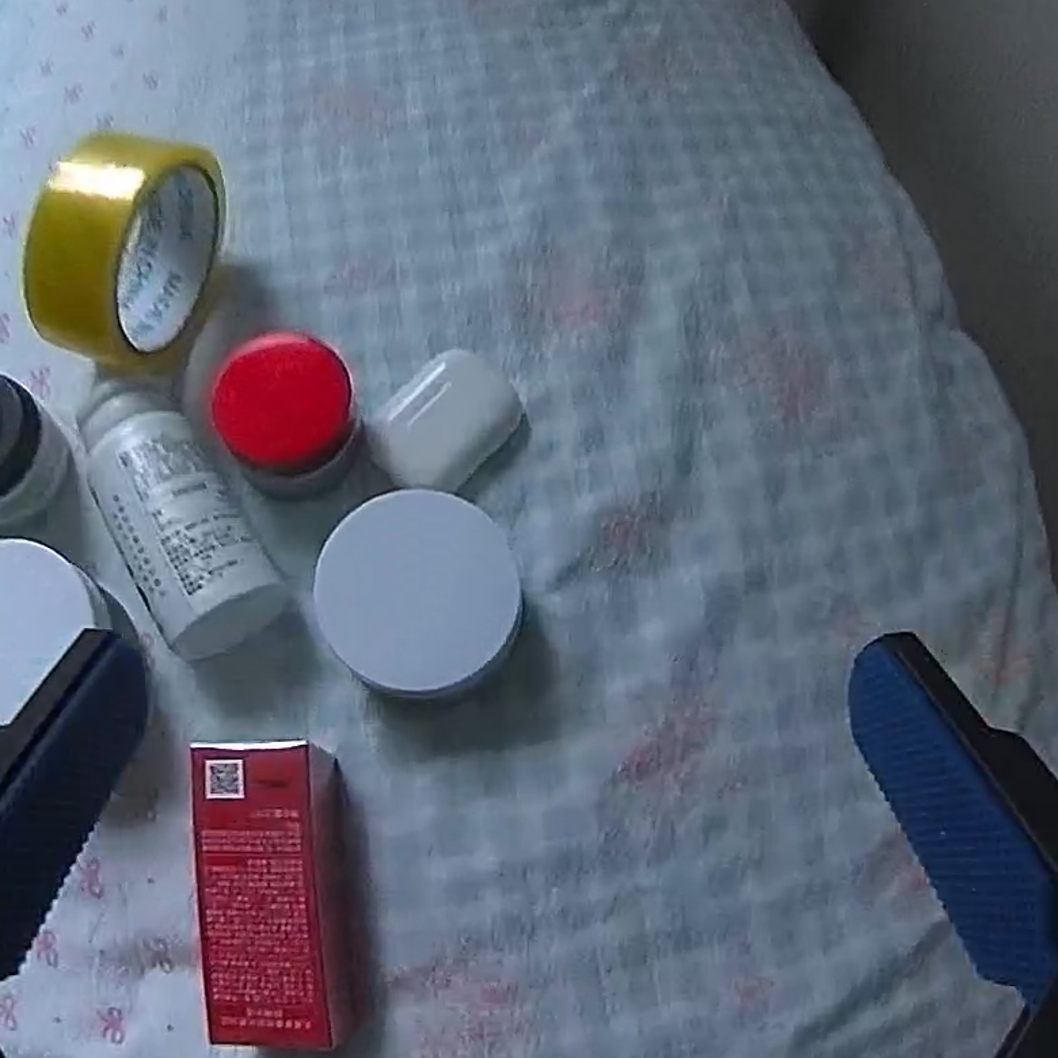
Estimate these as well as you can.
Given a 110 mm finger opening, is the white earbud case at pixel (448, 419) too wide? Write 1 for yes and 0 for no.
0

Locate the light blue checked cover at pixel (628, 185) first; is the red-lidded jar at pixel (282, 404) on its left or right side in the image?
Left.

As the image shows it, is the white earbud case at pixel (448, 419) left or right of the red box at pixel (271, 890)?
Right.

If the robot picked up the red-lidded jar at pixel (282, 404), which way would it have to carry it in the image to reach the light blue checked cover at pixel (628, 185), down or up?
Up.

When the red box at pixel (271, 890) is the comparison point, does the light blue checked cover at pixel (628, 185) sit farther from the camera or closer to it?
Farther.

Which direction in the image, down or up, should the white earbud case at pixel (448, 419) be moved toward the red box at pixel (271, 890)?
Down.

